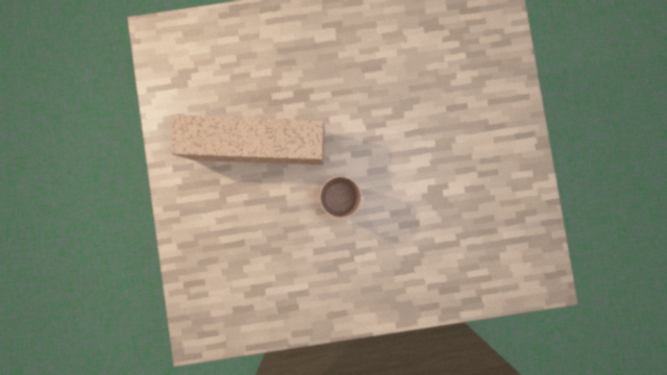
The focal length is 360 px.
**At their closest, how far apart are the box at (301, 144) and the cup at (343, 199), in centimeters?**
3.1

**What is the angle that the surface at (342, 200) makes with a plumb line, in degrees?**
90

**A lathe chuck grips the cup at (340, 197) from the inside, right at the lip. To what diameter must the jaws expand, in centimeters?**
6.2

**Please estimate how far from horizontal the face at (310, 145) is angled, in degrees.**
0

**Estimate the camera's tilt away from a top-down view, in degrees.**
2

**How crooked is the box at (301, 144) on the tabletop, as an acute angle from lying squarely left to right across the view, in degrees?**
2

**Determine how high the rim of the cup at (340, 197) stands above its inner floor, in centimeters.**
7.3

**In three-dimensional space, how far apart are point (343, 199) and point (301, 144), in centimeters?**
13.6

